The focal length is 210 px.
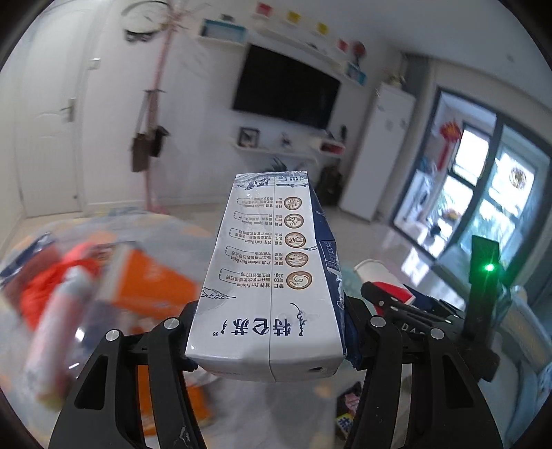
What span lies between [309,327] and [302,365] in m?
0.015

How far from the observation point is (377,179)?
2.249m

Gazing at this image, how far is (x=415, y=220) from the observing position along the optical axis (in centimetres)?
317.2

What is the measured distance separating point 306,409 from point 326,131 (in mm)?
2316

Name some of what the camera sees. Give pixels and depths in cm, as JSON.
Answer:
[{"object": "white-and-blue rectangular milk carton", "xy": [269, 269], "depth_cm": 9.2}]

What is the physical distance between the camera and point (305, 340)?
6.6 centimetres

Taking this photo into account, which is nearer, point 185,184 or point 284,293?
point 284,293

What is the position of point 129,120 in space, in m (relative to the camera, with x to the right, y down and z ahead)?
(-1.106, -0.820, 1.166)

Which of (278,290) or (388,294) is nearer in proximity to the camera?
(278,290)

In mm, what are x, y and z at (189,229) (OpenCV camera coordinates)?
(-162, 2, 375)

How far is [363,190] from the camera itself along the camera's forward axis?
7.750 ft

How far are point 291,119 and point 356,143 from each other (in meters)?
1.067

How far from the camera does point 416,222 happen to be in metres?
3.156

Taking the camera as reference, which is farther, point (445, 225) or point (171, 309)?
point (445, 225)

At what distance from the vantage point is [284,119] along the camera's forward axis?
69.40 inches

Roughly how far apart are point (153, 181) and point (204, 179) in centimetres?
47.2

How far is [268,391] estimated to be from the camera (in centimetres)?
18.3

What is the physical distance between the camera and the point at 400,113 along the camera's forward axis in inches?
71.68
